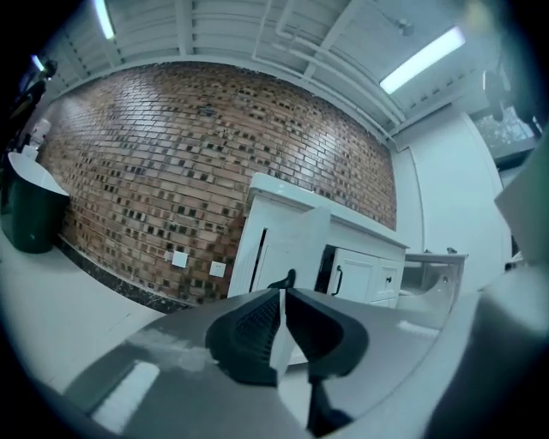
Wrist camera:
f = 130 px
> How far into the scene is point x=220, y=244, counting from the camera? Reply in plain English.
I'd say 0.736 meters.
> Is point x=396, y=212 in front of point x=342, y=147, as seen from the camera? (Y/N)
N
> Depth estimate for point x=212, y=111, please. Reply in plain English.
0.791 meters or so.
